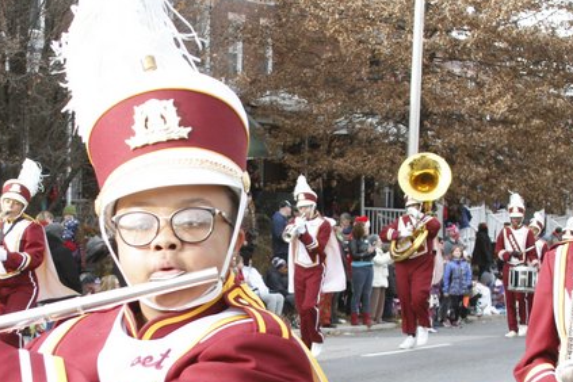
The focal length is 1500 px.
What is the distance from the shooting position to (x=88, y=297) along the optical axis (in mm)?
2772

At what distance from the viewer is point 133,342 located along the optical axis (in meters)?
2.92

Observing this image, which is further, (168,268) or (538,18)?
(538,18)

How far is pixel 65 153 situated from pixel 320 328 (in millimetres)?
5617

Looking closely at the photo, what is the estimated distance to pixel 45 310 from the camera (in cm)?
262

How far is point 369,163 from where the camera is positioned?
1319 inches

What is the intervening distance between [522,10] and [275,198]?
763cm

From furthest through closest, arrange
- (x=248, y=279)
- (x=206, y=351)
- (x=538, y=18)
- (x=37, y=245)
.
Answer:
(x=538, y=18)
(x=248, y=279)
(x=37, y=245)
(x=206, y=351)

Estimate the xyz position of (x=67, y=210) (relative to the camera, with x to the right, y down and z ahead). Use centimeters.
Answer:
(-343, 30, 2332)

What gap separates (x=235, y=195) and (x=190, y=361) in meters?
0.39

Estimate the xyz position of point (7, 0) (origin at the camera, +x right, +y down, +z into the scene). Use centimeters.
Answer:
(-428, -292, 2303)

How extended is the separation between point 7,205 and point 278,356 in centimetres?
1214

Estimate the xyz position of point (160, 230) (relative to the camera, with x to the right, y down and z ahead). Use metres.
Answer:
(-0.25, 0.08, 2.93)

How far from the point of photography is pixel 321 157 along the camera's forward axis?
3440 centimetres

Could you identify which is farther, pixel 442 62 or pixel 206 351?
pixel 442 62

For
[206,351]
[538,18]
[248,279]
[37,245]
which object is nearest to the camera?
[206,351]

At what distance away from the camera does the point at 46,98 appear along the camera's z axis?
23.8m

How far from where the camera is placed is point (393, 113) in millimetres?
33590

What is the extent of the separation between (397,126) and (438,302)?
8880 millimetres

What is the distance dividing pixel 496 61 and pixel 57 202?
43.1 feet

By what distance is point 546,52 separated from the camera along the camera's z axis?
110 ft

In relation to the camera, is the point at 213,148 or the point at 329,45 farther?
the point at 329,45

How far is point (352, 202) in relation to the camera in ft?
130
